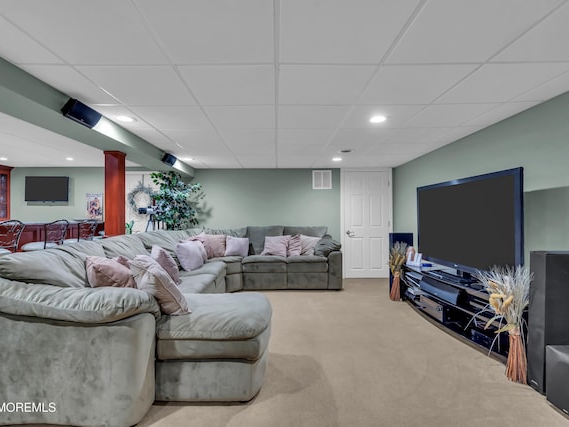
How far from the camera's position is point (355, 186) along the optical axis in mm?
6111

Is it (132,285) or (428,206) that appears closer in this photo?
(132,285)

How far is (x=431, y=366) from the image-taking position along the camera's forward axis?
7.90 ft

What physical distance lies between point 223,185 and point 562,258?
5281 millimetres

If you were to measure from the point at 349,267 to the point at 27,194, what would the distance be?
282 inches

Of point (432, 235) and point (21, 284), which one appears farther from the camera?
point (432, 235)

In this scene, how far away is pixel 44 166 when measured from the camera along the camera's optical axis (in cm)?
617

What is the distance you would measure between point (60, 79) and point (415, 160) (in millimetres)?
4996

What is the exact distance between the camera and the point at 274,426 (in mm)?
1679

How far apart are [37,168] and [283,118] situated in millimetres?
6372

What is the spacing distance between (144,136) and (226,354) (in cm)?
293

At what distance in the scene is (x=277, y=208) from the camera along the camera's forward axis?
6162mm

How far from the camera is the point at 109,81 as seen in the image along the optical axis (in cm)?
210

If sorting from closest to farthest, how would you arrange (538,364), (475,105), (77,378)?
(77,378) < (538,364) < (475,105)

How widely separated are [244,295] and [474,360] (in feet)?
6.71

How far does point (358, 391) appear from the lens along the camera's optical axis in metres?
2.04

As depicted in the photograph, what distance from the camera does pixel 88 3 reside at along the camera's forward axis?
4.35 ft

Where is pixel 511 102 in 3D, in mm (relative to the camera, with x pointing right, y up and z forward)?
(1982, 971, 2589)

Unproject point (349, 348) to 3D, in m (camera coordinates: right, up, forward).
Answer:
(0.60, -1.26, 2.71)

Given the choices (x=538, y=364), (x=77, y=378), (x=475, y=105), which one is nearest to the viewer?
(x=77, y=378)

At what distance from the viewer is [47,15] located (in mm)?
1403

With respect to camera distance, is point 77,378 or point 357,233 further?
point 357,233

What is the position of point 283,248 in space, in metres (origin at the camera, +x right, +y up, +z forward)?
(-0.02, -0.65, 5.34)
